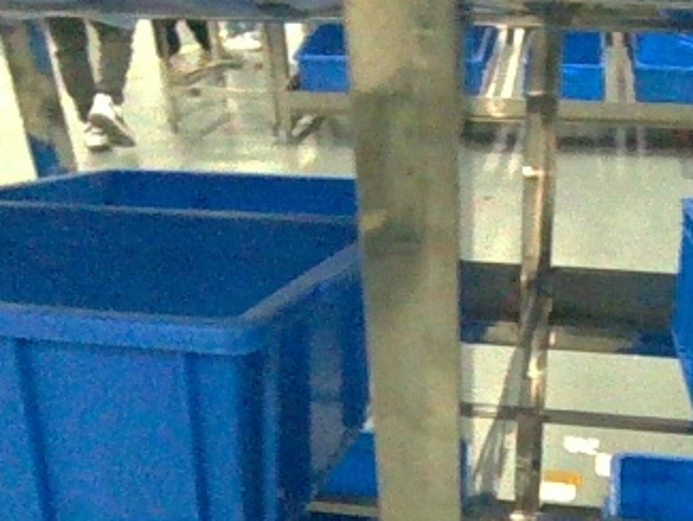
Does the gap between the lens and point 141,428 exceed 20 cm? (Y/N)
Y

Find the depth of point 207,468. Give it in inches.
19.2 in

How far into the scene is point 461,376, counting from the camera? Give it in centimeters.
35.0 cm

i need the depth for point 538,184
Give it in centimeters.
99.6 cm

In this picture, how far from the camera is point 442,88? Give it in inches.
11.5 in

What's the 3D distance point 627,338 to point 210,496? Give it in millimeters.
759 mm

